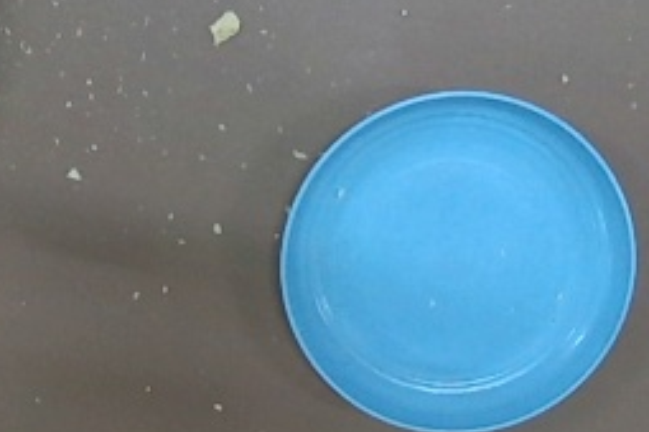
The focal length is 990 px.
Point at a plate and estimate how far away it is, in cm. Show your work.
Position in the image: (461, 227)
Endpoints: (281, 263), (635, 263)
Span in the image = 635 - 281 = 354 px
Real span ≈ 19.8 cm
Depth = focal length × real span / span in the image = 990 × 19.8 / 354 = 55.4 cm
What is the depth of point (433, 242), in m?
0.569
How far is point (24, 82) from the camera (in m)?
0.567
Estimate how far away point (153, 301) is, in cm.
58.6
